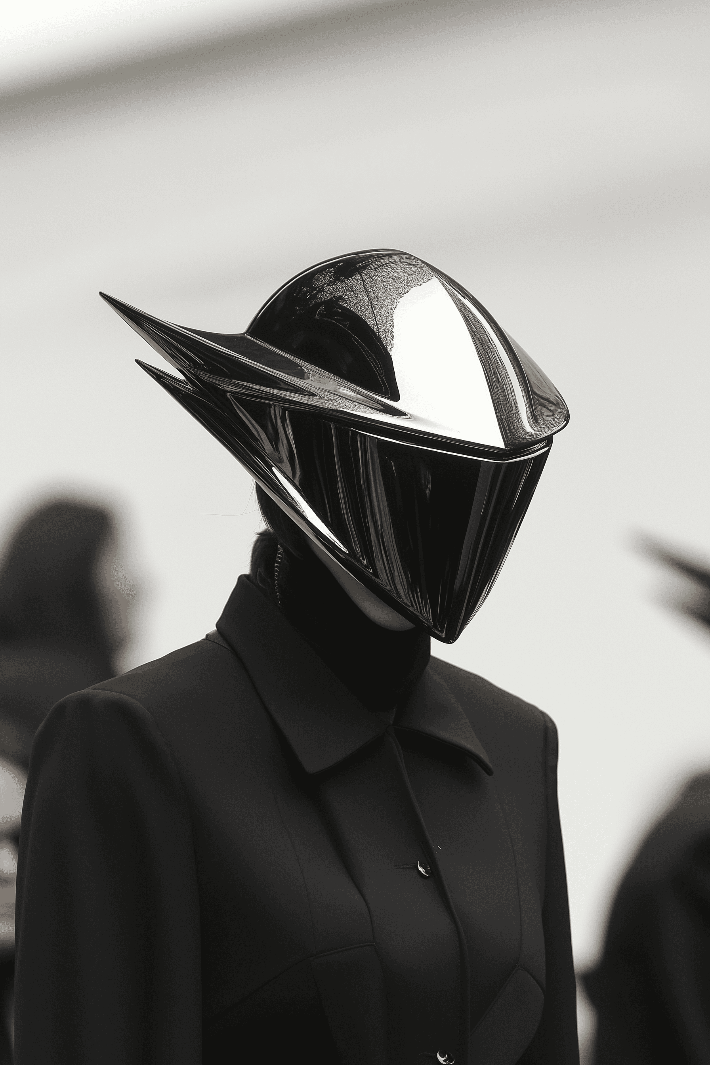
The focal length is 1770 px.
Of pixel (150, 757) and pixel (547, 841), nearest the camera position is pixel (150, 757).
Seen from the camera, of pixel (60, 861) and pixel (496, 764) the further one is pixel (496, 764).
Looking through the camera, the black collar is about 127cm away.
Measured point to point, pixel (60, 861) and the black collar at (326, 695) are 23cm apart.
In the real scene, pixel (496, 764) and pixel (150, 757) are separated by 32cm, point to point.
